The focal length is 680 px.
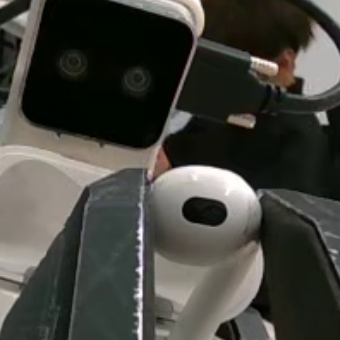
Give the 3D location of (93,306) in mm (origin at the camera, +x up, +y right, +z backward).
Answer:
(-13, -7, -64)

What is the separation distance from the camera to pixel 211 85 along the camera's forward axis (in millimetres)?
201

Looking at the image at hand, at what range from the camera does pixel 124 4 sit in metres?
0.166

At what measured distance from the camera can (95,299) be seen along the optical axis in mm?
65

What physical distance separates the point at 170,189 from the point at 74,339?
43mm

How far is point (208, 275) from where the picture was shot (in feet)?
0.366

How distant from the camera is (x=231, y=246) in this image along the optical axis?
101 millimetres

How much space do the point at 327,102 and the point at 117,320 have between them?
0.156 meters

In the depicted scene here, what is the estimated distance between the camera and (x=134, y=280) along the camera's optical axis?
0.067 m

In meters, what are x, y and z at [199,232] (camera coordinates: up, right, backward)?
(-0.009, 0.004, -0.100)

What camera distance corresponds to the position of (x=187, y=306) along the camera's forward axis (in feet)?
0.384

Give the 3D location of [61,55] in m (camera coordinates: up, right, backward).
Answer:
(0.028, -0.027, -0.168)

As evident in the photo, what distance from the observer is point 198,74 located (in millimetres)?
197

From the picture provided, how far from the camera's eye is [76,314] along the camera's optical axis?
0.208 ft
